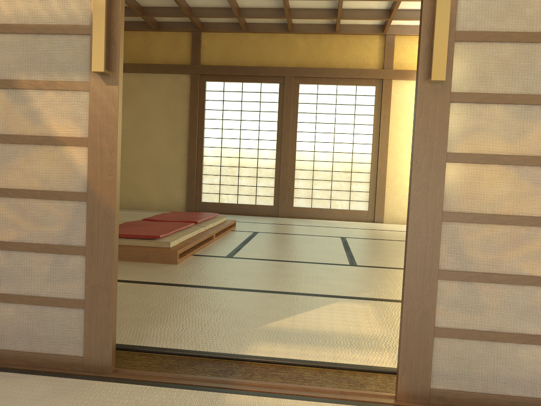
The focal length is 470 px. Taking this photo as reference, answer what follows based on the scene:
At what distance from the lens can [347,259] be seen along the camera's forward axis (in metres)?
3.93

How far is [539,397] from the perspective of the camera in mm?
1437

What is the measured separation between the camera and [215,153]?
7.60 m

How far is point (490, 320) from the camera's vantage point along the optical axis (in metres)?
1.44

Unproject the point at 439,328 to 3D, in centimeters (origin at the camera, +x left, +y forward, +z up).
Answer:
(-52, 145, -39)

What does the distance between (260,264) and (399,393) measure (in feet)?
7.09

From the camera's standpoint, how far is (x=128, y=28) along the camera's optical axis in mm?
7552

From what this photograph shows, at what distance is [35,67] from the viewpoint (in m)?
1.54

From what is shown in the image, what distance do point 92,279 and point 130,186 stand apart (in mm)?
6475

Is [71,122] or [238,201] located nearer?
[71,122]

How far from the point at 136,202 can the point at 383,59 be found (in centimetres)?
457

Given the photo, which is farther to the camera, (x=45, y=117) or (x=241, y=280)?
(x=241, y=280)

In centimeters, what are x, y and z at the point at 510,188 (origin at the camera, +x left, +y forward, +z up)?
(-72, 141, 4)

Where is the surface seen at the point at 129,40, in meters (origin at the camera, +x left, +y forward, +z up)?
(2.30, 7.63, 2.65)

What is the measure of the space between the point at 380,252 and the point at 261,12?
407cm

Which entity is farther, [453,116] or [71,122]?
[71,122]

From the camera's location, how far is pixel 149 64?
7.55 meters

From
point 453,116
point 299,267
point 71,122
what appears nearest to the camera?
point 453,116

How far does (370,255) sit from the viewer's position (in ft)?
13.8

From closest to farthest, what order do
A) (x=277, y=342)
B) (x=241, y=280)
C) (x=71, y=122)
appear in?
(x=71, y=122), (x=277, y=342), (x=241, y=280)

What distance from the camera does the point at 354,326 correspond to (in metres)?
2.18

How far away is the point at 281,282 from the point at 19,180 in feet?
5.92

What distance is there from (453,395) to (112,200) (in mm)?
1242
